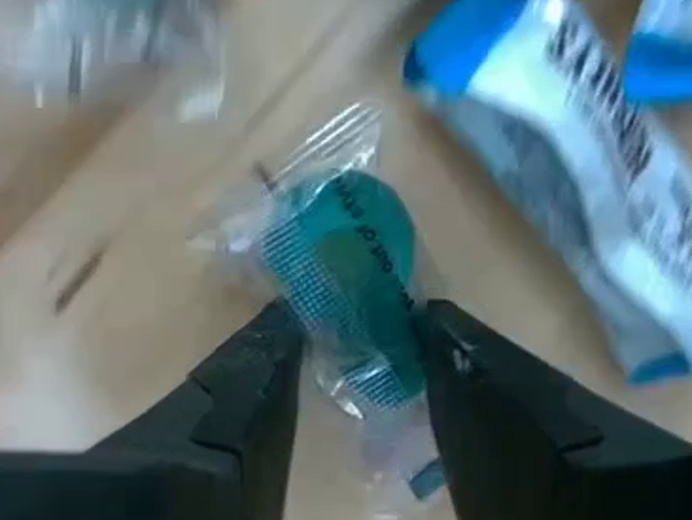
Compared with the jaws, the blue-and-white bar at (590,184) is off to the right.
